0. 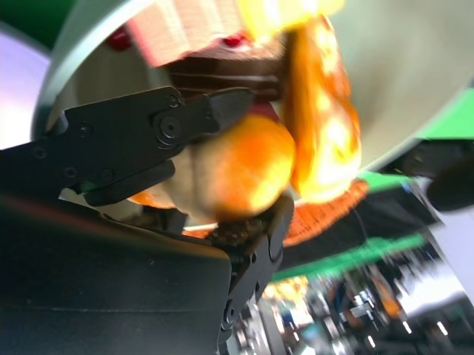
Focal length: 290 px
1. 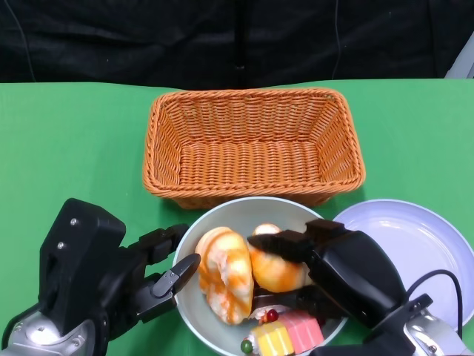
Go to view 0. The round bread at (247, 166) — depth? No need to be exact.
roughly 109 mm

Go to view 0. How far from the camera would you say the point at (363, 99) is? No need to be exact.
roughly 189 mm

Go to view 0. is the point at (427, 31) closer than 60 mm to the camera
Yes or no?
no

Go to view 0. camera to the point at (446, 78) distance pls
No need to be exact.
roughly 145 mm

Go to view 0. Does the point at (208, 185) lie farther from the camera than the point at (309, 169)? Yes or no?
no

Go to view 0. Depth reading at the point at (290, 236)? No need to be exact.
roughly 436 mm

